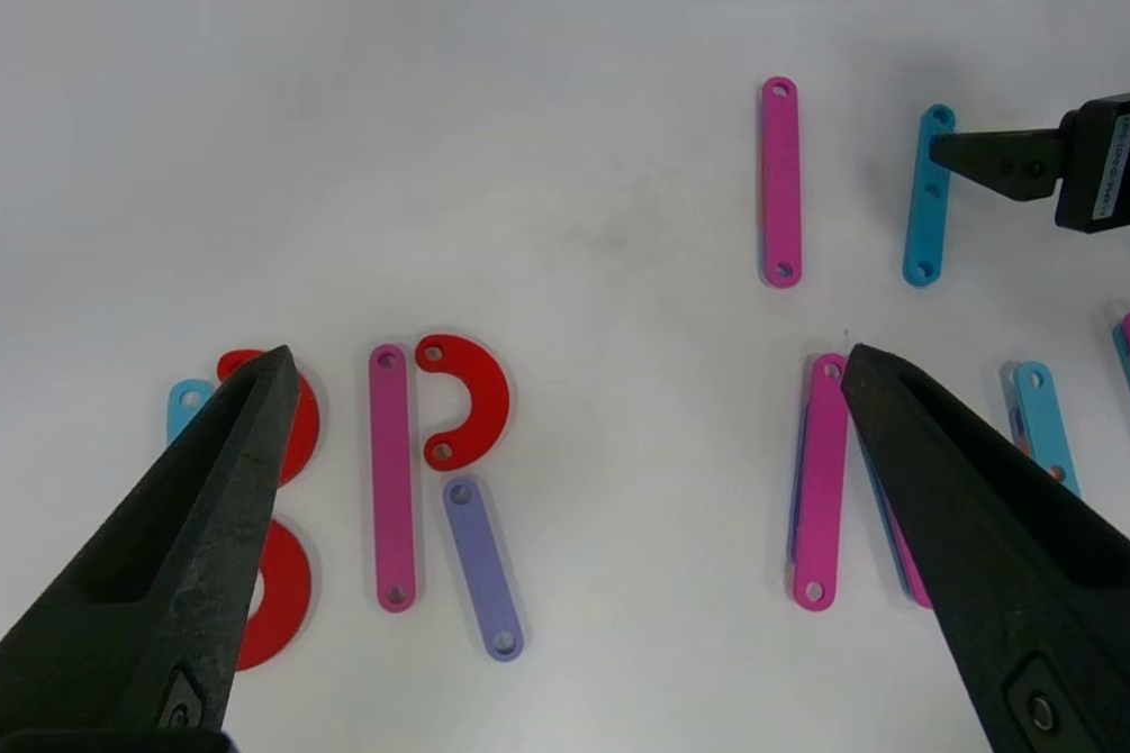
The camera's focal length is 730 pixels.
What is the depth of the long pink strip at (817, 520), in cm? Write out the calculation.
Actual size ≈ 12.9 cm
Opposite edges: (811, 609), (830, 355)
Size in pixels = √((830 − 811)² + (609 − 355)²) = 255 px
Depth = focal length × actual size ÷ size in pixels = 730 × 12.9 ÷ 255 = 36.9 cm
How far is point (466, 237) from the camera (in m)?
0.391
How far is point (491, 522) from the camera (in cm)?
35.2
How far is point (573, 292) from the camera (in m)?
0.387
